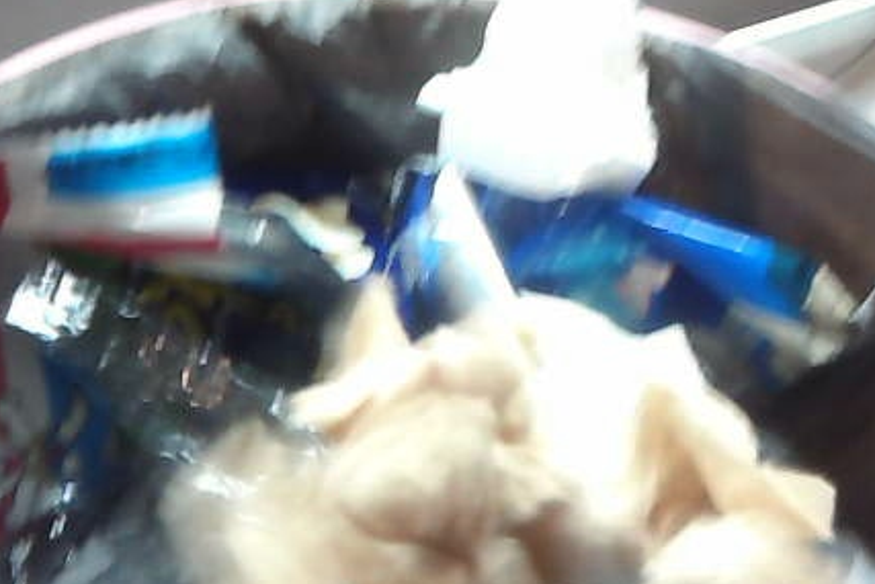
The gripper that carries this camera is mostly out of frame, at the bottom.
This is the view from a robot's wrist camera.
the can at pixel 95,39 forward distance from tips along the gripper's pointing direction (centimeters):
15.6
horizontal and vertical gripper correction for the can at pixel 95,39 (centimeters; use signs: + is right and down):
(-5.7, -0.3)
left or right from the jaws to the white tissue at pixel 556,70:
right
